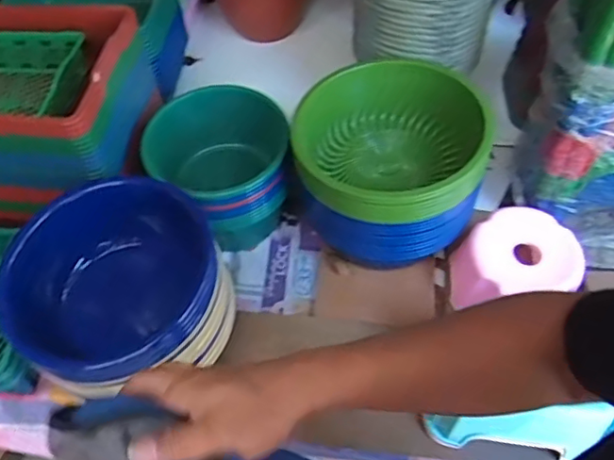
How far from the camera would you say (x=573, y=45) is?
909mm

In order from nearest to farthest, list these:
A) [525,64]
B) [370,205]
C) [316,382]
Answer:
[316,382] → [370,205] → [525,64]

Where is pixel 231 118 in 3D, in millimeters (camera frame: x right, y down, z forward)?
(-141, -209, 1111)

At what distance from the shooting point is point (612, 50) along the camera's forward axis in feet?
2.997

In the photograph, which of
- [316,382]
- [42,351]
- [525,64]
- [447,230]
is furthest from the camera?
[525,64]

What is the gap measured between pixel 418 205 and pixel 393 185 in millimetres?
135

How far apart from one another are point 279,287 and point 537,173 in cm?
50.1

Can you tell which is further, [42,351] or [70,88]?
[70,88]

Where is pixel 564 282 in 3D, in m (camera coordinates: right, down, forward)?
(0.417, 0.085, 0.995)

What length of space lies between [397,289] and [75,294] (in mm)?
1008

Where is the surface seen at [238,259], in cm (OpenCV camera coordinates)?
(-13.4, 5.8, 115.3)

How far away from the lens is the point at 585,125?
0.944 m

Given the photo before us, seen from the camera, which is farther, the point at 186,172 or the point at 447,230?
the point at 186,172

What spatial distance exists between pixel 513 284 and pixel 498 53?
714 millimetres

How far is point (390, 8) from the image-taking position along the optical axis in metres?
1.049

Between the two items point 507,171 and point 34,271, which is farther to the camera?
point 507,171

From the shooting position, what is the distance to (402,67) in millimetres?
1043

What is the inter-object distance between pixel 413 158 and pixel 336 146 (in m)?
0.141

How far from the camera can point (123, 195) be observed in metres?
0.898

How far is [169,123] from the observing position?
3.656 feet

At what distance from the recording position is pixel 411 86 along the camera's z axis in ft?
3.446

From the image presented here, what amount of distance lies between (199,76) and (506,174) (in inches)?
29.52

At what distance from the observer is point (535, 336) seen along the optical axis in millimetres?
417
